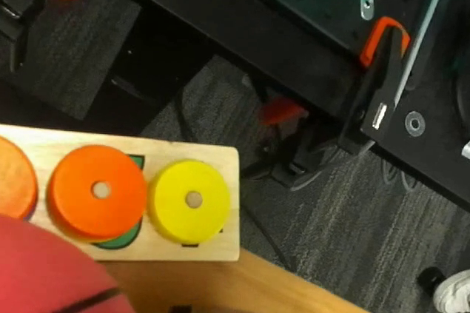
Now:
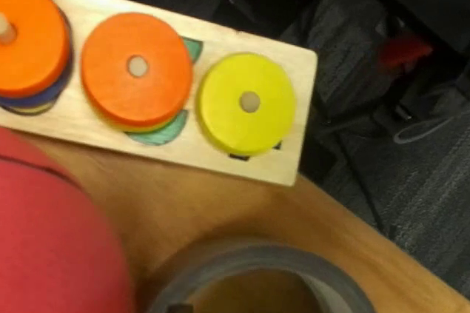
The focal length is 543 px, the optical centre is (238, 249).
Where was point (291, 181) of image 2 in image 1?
[236, 256]
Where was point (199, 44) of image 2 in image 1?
[141, 157]
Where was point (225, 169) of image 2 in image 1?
[180, 257]
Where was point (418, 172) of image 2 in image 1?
[305, 204]
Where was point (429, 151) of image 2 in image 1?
[310, 183]
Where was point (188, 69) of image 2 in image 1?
[141, 183]
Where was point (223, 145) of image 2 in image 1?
[176, 238]
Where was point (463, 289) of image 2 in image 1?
[366, 302]
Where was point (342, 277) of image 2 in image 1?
out of view
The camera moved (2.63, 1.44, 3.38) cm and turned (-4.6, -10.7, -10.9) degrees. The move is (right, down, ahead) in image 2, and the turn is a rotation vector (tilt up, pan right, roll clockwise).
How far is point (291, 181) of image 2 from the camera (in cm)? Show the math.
Match in image 1: (236, 256)
Lens distortion: small
Without the rotation = (236, 256) rotated by (4.6, 10.7, 10.9) degrees = (341, 221)
Shift in x = 341 - 291 = 50 px
Pixels from centre = 341 - 238 = 103 px
Depth = (focal length * move right - pixels from centre * move ahead) / shift = (543 * 2.63 - 103 * 3.38) / 50 = (1428.09 - 348.14) / 50 = 1079.95 / 50 = 21.6 cm
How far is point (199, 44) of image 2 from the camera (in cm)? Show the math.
Match in image 1: (141, 157)
Lens distortion: small
Without the rotation = (141, 157) rotated by (4.6, 10.7, 10.9) degrees = (265, 106)
Shift in x = 265 - 199 = 66 px
Pixels from centre = 265 - 238 = 27 px
Depth = (focal length * move right - pixels from centre * move ahead) / shift = (543 * 2.63 - 27 * 3.38) / 66 = (1428.09 - 91.26) / 66 = 1336.83 / 66 = 20.3 cm
